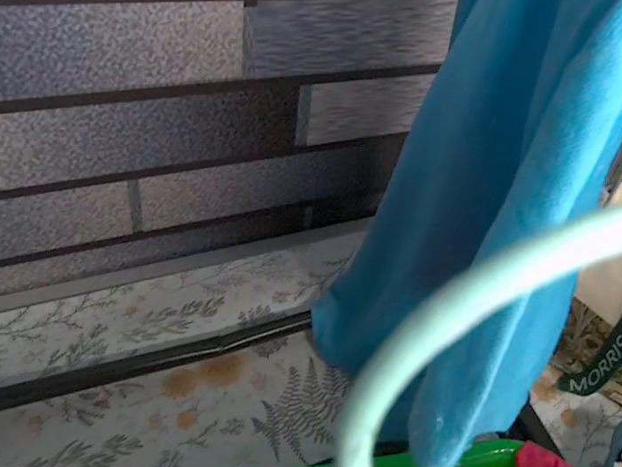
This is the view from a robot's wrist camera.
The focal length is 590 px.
In this image, the depth of the surface at (560, 360) is roughly 67.6 cm.
Taking depth into account, the surface at (16, 288) and the surface at (299, 164) are 32.8 cm apart.
The camera is separated from the surface at (209, 243) by 78.1 cm.
Of the surface at (108, 453) and the surface at (299, 164), the one farther from the camera is the surface at (299, 164).
The distance between the lens and the surface at (445, 30) is 68.8 cm.
The Euclidean distance from the surface at (209, 243) to the surface at (108, 453) measures 26.0 cm.
Measured from the camera, the surface at (559, 377) is 66.7 cm away.
From the viewpoint of this photo, the surface at (16, 288) is 72.4 cm away.
